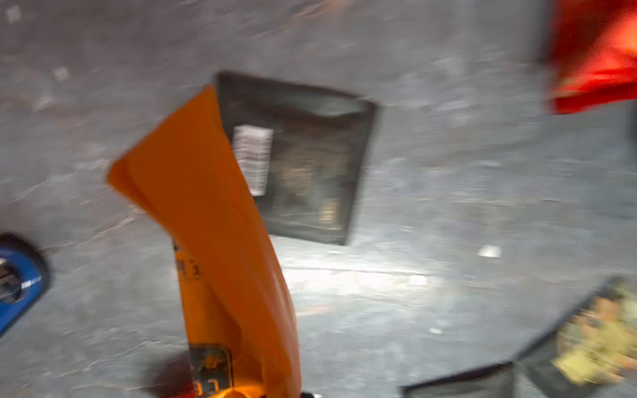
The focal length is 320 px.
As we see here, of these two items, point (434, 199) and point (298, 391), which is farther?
point (434, 199)

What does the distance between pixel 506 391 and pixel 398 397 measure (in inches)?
3.29

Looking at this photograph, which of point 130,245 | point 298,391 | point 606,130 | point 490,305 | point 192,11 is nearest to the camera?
point 298,391

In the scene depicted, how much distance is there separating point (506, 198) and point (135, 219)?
0.224m

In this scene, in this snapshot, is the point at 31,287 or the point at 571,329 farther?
the point at 571,329

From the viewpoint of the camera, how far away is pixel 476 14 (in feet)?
0.582

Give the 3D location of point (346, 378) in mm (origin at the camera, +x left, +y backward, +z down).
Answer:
(-20, -233, 127)

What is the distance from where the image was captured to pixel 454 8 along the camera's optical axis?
17.5 cm

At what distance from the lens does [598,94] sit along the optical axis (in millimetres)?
164

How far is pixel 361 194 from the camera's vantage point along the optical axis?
19.5 centimetres

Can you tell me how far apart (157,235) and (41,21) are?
0.112 meters

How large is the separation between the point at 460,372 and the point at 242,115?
0.233 metres

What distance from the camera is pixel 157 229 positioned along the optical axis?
0.599ft

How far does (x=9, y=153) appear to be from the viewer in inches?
6.30

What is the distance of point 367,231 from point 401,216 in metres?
0.022

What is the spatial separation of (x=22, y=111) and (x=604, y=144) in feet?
1.061

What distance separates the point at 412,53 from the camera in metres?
0.178

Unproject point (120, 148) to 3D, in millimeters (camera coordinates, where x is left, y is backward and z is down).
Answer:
(109, -168, -26)

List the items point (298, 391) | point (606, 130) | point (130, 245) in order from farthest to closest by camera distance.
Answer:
point (606, 130) > point (130, 245) > point (298, 391)

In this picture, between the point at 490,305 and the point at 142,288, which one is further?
the point at 490,305

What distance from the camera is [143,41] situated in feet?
0.515

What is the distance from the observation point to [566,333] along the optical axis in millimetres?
243

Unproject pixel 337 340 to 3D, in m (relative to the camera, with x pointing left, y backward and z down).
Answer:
(-0.013, -0.222, 0.095)
